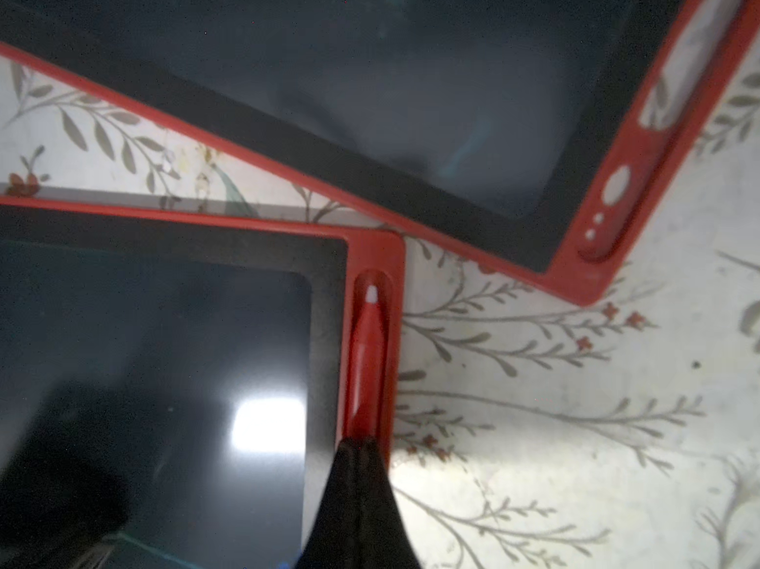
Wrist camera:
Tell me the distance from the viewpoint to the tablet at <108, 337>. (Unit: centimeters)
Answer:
Estimated at 9.8 cm.
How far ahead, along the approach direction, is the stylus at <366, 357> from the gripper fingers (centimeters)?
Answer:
0.9 cm in the pointing direction.
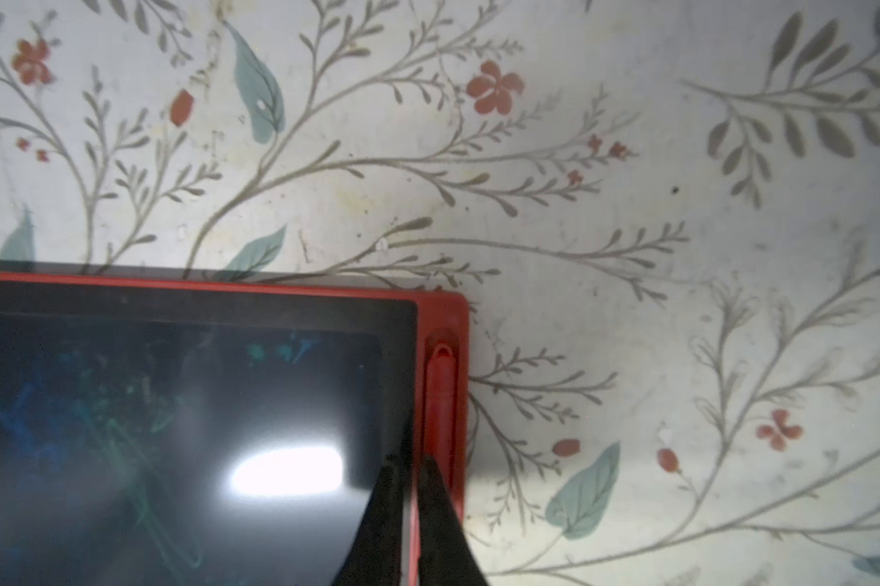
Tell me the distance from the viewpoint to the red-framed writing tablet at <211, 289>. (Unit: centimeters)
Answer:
Estimated at 10.0 cm.
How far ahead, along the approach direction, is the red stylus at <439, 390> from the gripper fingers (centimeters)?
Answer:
1.3 cm in the pointing direction.
